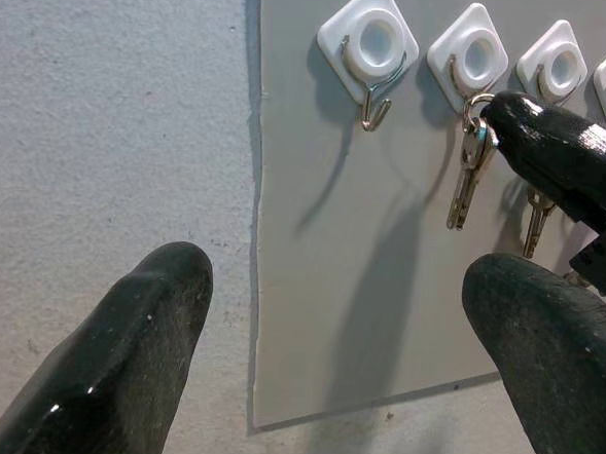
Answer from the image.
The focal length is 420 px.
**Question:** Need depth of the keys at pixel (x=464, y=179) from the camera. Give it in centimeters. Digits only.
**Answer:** 22.3

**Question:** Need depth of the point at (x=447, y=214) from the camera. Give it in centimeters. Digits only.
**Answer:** 23.9

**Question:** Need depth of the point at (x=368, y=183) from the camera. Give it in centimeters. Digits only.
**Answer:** 21.7

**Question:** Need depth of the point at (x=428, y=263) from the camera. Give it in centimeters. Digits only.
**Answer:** 24.4

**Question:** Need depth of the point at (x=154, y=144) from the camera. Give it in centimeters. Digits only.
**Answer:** 18.1

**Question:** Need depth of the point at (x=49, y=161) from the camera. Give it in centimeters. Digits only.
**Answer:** 17.0

